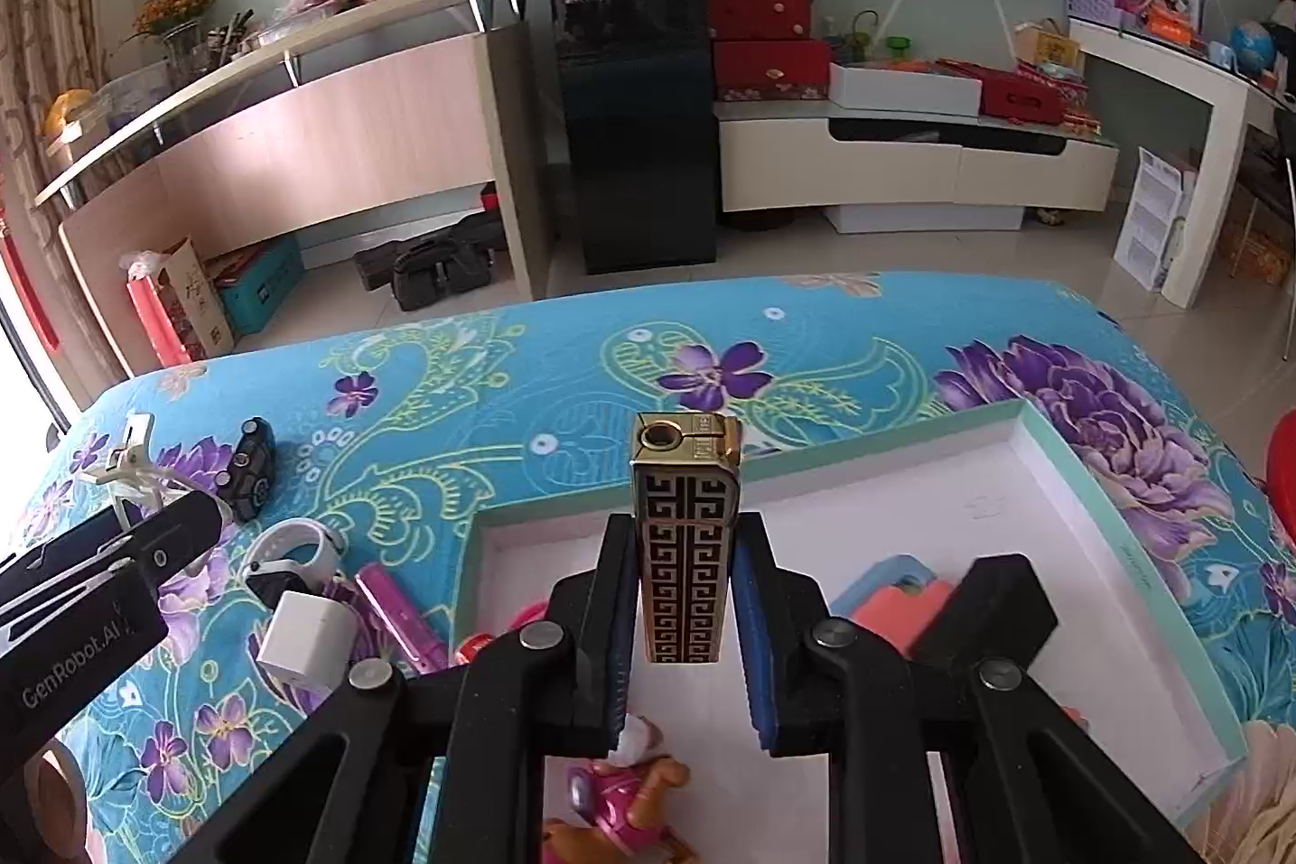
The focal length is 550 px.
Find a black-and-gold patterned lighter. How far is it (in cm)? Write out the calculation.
Position in the image: (685, 544)
Opposite edges: (638, 537), (733, 537)
Span in pixels = 733 - 638 = 95 px
Real span ~ 1.8 cm
Distance from the camera = focal length * real span / span in pixels = 550 * 1.8 / 95 = 10.4 cm
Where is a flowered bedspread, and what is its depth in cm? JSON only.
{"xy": [862, 346], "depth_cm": 34.4}
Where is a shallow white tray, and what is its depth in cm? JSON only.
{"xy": [1072, 532], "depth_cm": 22.4}
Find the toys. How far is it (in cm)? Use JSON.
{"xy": [613, 824], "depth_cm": 13.6}
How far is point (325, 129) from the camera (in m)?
1.113
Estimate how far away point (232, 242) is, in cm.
124.0
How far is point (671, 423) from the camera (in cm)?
10.4
